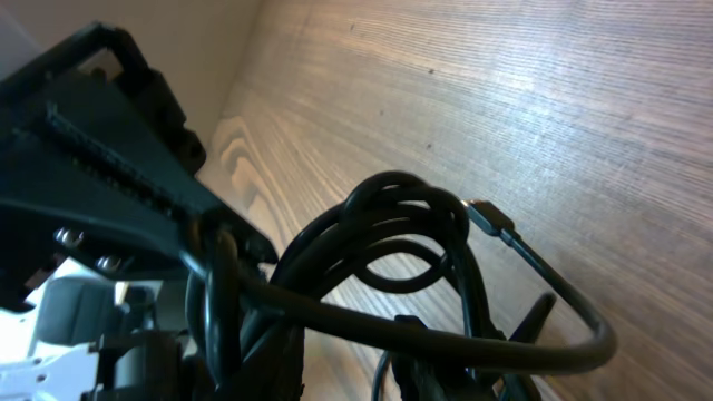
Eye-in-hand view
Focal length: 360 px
* **pixel 666,365 vs pixel 217,115 nearer camera:** Pixel 666,365
* **depth at pixel 201,72:** 72.5 centimetres
* **pixel 428,222 depth:** 12.9 centimetres
